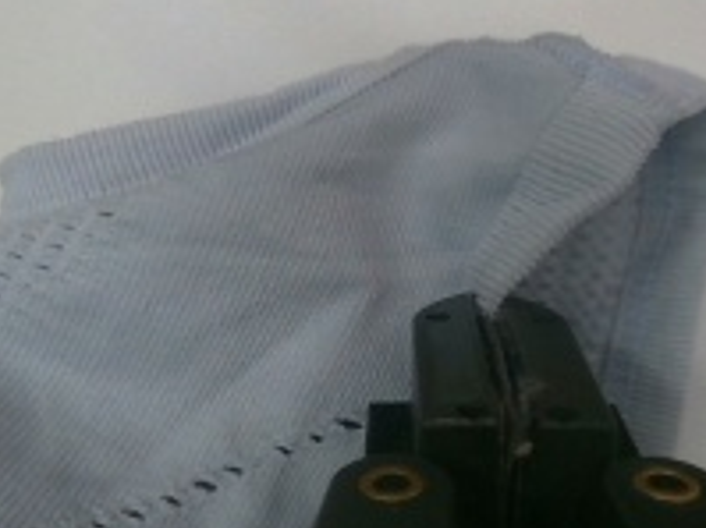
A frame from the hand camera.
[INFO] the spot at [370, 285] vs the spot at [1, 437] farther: The spot at [370, 285]
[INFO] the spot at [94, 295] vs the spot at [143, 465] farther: The spot at [94, 295]
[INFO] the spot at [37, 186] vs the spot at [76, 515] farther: The spot at [37, 186]
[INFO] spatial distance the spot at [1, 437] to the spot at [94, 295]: 3.2 centimeters
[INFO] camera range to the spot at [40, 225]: 16.8 centimeters
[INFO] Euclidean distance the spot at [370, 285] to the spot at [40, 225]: 7.2 centimeters
